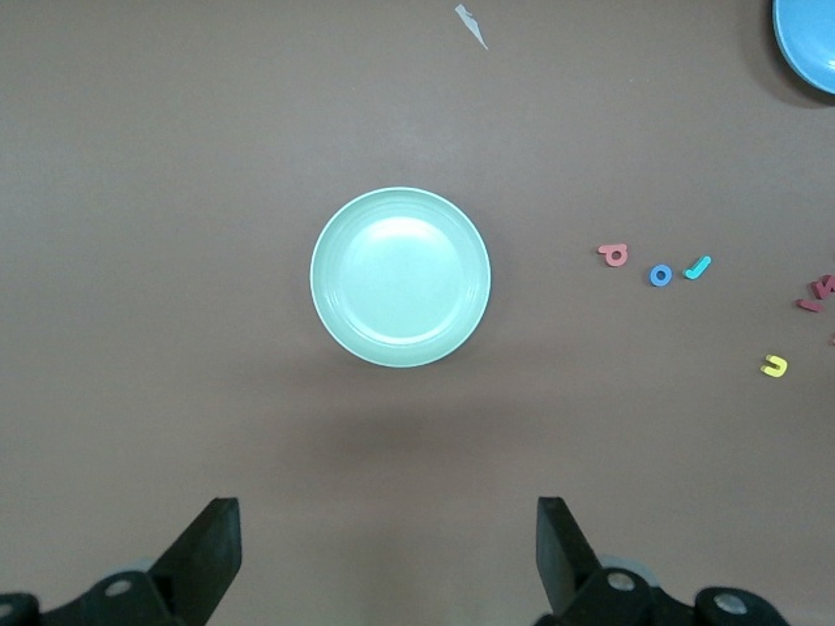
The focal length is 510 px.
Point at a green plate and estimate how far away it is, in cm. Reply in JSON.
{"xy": [401, 264], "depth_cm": 57.2}
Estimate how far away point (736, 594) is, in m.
0.096
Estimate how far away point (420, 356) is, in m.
0.571
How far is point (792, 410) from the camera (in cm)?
60.8
